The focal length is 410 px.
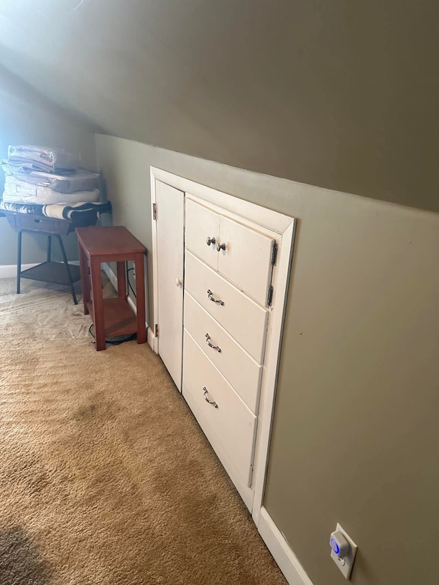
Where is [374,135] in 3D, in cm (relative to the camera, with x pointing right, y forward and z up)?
(25, 65, 25)

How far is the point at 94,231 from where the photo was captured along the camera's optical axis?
2.76 meters

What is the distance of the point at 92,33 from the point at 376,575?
1576 millimetres

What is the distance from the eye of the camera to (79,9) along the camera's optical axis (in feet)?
3.45

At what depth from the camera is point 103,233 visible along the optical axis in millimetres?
2717

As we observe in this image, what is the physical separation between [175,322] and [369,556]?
1369 mm

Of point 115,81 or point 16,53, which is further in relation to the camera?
point 16,53

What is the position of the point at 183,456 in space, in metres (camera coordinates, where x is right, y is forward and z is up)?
(-0.16, 1.75, -0.71)

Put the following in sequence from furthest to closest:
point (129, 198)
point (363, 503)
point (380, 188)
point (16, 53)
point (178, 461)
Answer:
point (129, 198), point (16, 53), point (178, 461), point (363, 503), point (380, 188)

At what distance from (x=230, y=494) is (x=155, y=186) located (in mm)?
1511

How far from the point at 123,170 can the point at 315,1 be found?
2.45 meters

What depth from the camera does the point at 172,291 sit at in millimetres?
2084

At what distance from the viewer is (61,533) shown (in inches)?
55.5

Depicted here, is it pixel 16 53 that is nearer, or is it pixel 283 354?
pixel 283 354

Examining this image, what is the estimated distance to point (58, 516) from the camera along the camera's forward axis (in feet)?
4.82

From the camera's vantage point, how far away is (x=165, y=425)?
1.92 meters

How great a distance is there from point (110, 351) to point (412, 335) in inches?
81.1

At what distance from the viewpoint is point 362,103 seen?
61 centimetres

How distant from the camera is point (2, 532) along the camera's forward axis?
4.60ft

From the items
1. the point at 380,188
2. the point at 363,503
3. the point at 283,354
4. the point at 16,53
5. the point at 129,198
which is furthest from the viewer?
the point at 129,198

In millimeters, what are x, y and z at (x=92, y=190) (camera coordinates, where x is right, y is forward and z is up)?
(-997, 3186, 798)

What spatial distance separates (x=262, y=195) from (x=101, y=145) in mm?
2555

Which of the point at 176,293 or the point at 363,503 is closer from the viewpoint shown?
the point at 363,503
